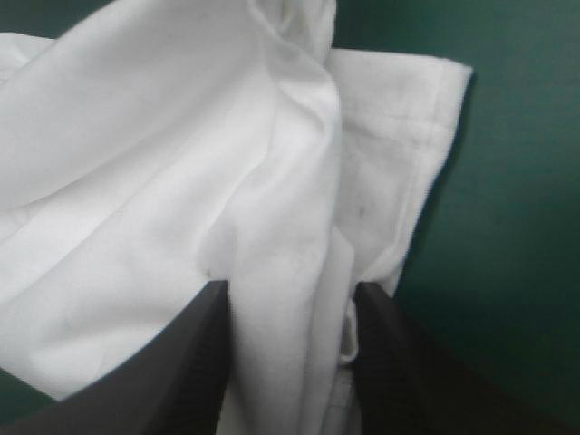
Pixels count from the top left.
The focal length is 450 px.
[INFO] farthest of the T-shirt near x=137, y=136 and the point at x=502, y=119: the T-shirt near x=137, y=136
